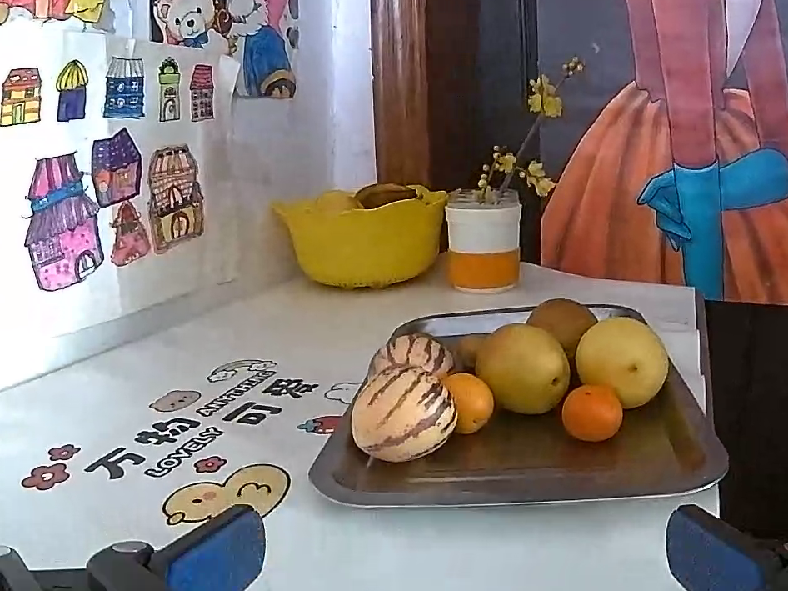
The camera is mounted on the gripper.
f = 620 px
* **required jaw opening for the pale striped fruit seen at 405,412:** 6 cm
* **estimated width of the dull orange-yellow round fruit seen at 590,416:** 3 cm
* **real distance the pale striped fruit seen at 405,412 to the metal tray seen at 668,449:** 14 cm
